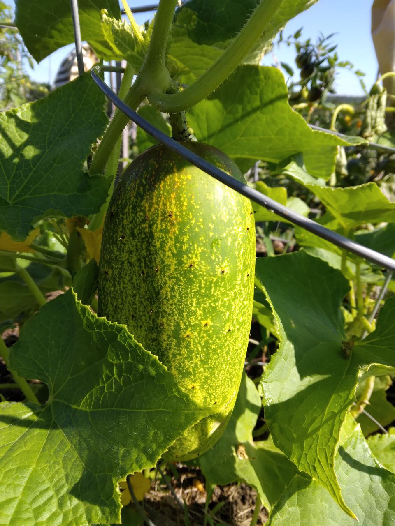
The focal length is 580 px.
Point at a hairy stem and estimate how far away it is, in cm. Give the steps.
Location: (115, 129)
Edge pixels: (92, 174), (139, 84)
Apparent size = √((139 − 92)² + (174 − 84)²) = 102 px
Real size ≈ 4.8 cm
Distance from the camera = focal length × real size / apparent size = 580 × 4.8 / 102 = 27.3 cm
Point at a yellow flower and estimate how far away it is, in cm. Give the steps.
Location: (136, 487)
Edge pixels: (120, 499), (148, 478)
Apparent size = √((148 − 120)² + (499 − 478)²) = 35 px
Real size ≈ 2.1 cm
Distance from the camera = focal length × real size / apparent size = 580 × 2.1 / 35 = 34.8 cm
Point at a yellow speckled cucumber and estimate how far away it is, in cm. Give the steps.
Location: (182, 276)
Edge pixels: (161, 147), (209, 447)
Apparent size = √((209 − 161)² + (447 − 147)²) = 304 px
Real size ≈ 13.7 cm
Distance from the camera = focal length × real size / apparent size = 580 × 13.7 / 304 = 26.1 cm
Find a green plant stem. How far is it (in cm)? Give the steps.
Location: (113, 154)
Edge pixels: (94, 230), (131, 65)
Apparent size = √((131 − 94)² + (230 − 65)²) = 169 px
Real size ≈ 9.2 cm
Distance from the camera = focal length × real size / apparent size = 580 × 9.2 / 169 = 31.6 cm
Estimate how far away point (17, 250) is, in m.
0.312
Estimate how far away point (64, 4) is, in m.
0.300
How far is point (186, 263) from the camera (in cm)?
25.5
